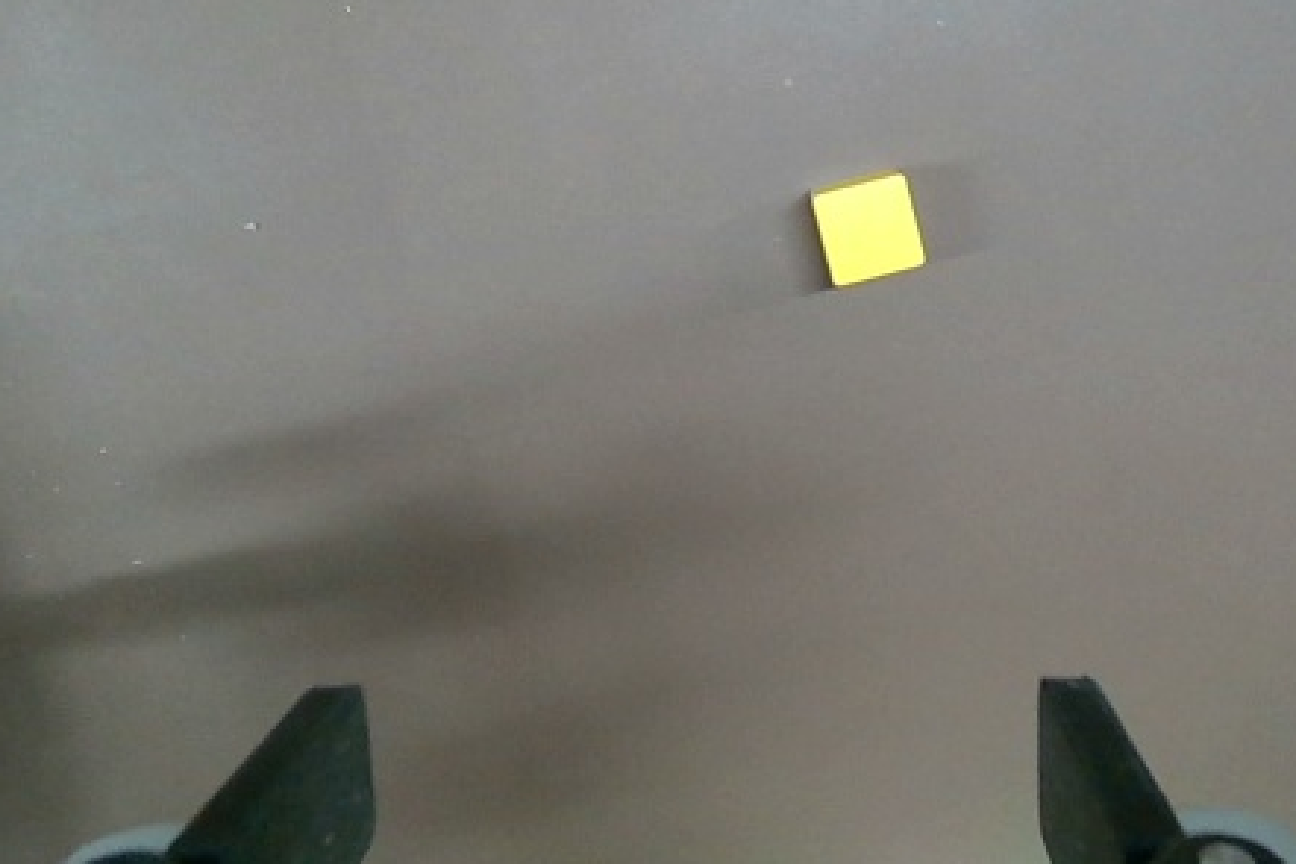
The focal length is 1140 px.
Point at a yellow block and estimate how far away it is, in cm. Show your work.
Location: (868, 216)
Endpoints: (856, 179), (881, 276)
Apparent size = sqrt((881 - 856)**2 + (276 - 179)**2) = 100 px
Physical size ~ 5.3 cm
Depth = focal length * physical size / apparent size = 1140 * 5.3 / 100 = 60.4 cm
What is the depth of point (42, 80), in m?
0.634
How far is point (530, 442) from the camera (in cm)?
66.8
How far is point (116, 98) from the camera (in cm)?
63.6
